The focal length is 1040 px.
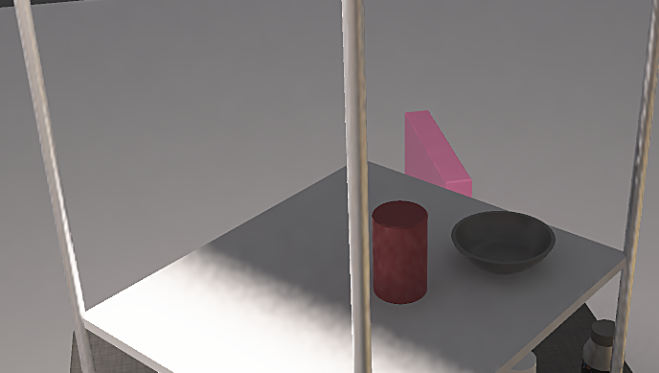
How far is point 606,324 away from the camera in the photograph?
3.554 ft

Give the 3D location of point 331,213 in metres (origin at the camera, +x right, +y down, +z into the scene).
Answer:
(0.002, 0.022, 0.852)

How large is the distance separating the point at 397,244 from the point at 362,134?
0.25 metres

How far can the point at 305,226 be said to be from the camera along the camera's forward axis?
0.83 metres

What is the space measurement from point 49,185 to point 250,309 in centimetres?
16.4

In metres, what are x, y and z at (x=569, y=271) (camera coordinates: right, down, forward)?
(0.176, 0.062, 0.764)

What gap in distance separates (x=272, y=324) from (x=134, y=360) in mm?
542

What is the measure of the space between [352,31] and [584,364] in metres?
0.74

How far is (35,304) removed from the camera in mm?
2791

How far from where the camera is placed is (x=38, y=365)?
255.5cm

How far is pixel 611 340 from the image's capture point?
42.03 inches

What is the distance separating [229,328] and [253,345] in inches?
1.07

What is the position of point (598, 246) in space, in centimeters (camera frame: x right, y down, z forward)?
(20.4, 4.6, 79.2)

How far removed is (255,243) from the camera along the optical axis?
815mm

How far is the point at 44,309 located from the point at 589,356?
198.2 cm

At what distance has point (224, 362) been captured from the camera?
2.241ft

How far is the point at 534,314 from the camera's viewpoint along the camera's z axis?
0.72 m

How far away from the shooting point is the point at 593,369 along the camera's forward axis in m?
1.08
